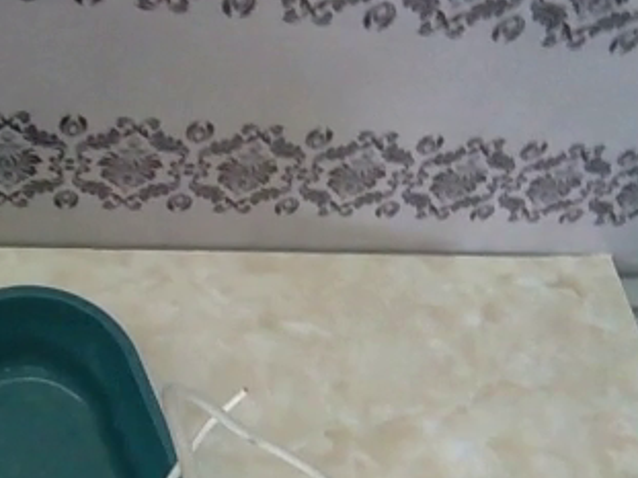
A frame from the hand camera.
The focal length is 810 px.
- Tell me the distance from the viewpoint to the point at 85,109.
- 0.354 m
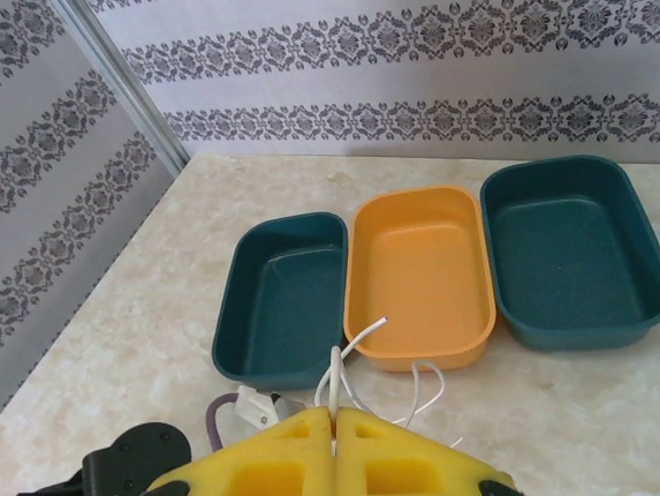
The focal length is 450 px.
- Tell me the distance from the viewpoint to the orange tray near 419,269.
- 0.602 m
